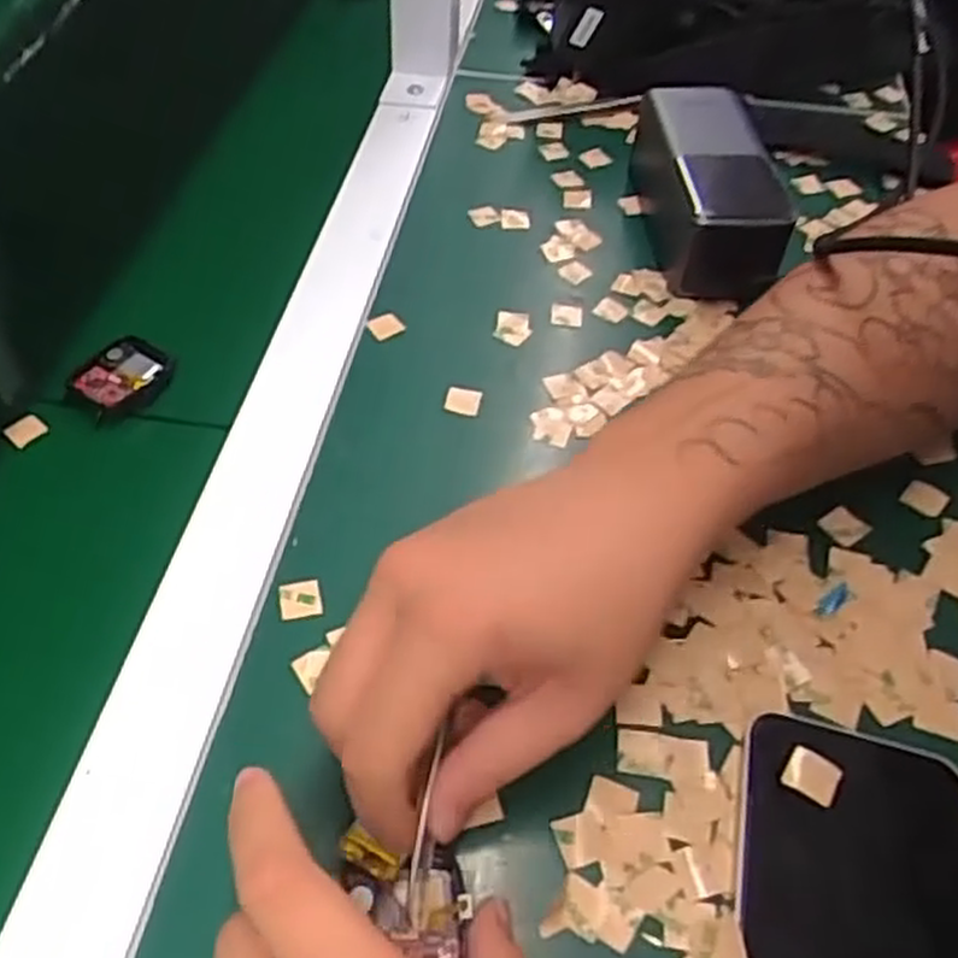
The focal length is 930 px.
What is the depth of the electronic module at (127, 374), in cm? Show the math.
Edges: (151, 344), (95, 408)
Real span ≈ 4.1 cm
Apparent span = sqrt((151 - 95)^2 + (408 - 344)^2) = 85 px
Depth = focal length * real span / apparent span = 930 * 4.1 / 85 = 44.9 cm
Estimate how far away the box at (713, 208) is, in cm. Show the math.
Edges: (675, 89), (749, 303)
Real span ≈ 12.2 cm
Apparent span = sqrt((749 - 675)^2 + (303 - 89)^2) = 226 px
Depth = focal length * real span / apparent span = 930 * 12.2 / 226 = 50.2 cm
